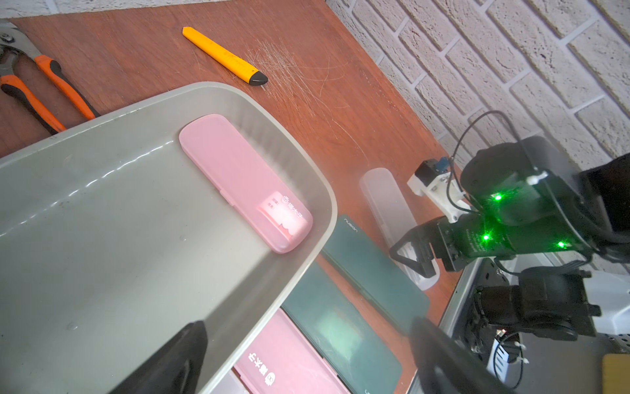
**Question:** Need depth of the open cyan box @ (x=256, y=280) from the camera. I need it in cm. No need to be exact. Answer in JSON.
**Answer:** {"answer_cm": null}

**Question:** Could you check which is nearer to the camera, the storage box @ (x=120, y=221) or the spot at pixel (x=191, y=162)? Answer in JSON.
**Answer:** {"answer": "storage box @ (x=120, y=221)"}

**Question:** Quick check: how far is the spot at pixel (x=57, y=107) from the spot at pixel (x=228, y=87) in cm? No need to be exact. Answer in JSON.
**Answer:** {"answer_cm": 20}

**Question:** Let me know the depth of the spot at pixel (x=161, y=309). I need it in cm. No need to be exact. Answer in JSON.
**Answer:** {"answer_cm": 24}

